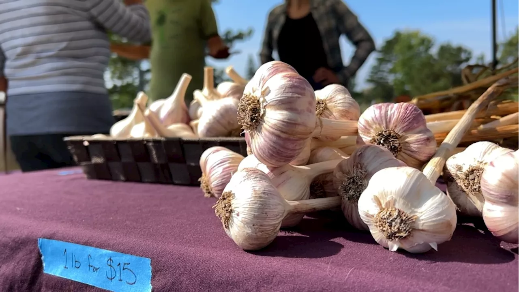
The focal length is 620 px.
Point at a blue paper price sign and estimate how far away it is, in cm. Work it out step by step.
Pixel: (96, 266)
Opposite edges: (40, 251), (151, 280)
Size in the image = √((151 - 40)² + (280 - 251)²) = 115 px
Actual size ≈ 7.8 cm
Distance = focal length × actual size / size in the image = 620 × 7.8 / 115 = 42.1 cm
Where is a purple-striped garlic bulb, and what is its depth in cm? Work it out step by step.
Pixel: (283, 114)
Opposite edges: (249, 81), (307, 142)
Size in the image = √((307 - 249)² + (142 - 81)²) = 84 px
Actual size ≈ 5.1 cm
Distance = focal length × actual size / size in the image = 620 × 5.1 / 84 = 37.6 cm
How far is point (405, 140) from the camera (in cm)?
41.0
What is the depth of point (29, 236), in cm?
46.3
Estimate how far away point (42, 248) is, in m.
0.453
